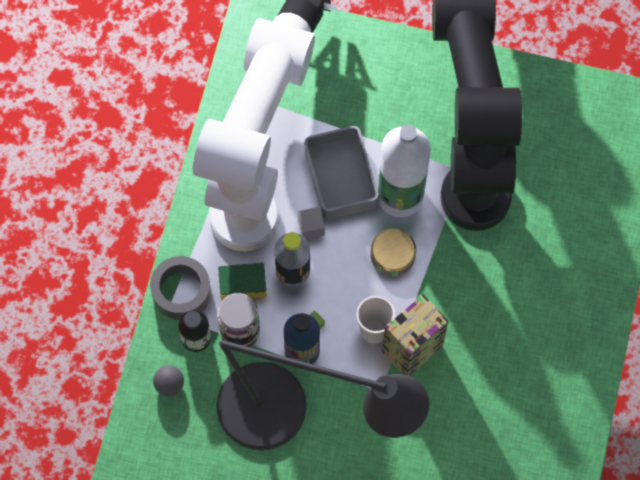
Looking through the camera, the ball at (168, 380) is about 3.44 m away.
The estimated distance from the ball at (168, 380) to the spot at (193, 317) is 0.13 m.
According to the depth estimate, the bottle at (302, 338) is 3.37 m from the camera.
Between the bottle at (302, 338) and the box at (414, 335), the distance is 0.20 m.
